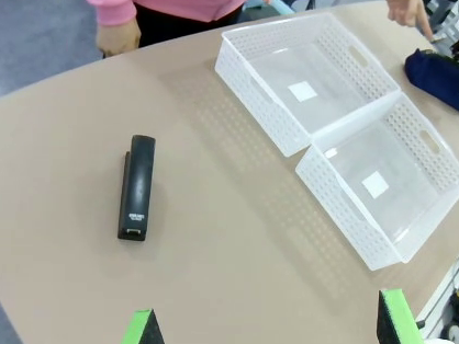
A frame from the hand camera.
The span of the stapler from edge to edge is 34 mm.
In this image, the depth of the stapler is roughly 435 mm.
